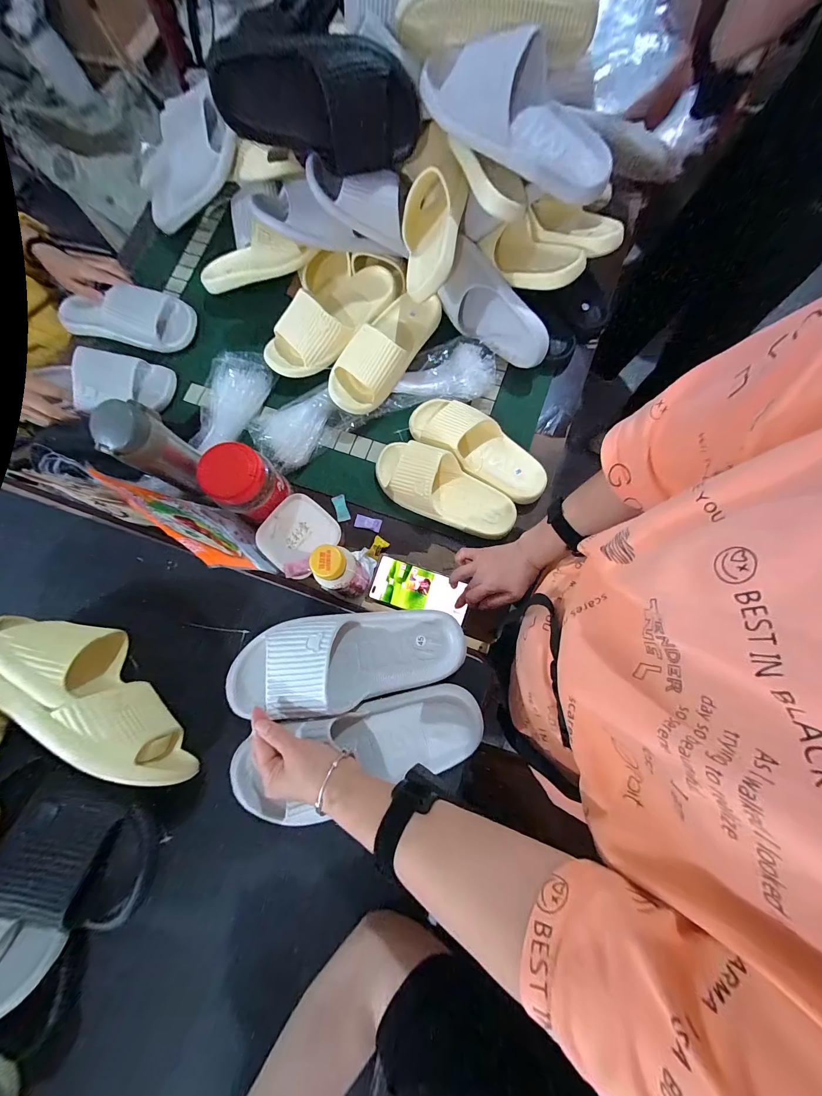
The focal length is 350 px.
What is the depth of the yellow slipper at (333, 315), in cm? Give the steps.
Edges: (383, 258), (274, 372)
Physical span across the line of sight: about 27.9 cm
Apparent span = sqrt((383 - 274)^2 + (372 - 258)^2) = 158 px
Distance from the camera = focal length * physical span / apparent span = 350 * 27.9 / 158 = 61.8 cm
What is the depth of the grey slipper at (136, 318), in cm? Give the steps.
Edges: (61, 303), (196, 331)
Physical span across the line of sight: about 25.5 cm
Apparent span = sqrt((196 - 61)^2 + (331 - 303)^2) = 138 px
Distance from the camera = focal length * physical span / apparent span = 350 * 25.5 / 138 = 64.7 cm
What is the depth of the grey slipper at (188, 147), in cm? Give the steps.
Edges: (207, 81), (158, 228)
Physical span across the line of sight: about 28.0 cm
Apparent span = sqrt((207 - 158)^2 + (228 - 81)^2) = 155 px
Distance from the camera = focal length * physical span / apparent span = 350 * 28.0 / 155 = 63.2 cm
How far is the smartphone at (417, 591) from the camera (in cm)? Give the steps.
Edges: (373, 579), (466, 608)
Physical span across the line of sight: about 15.8 cm
Apparent span = sqrt((466 - 373)^2 + (608 - 579)^2) = 97 px
Distance from the camera = focal length * physical span / apparent span = 350 * 15.8 / 97 = 57.0 cm
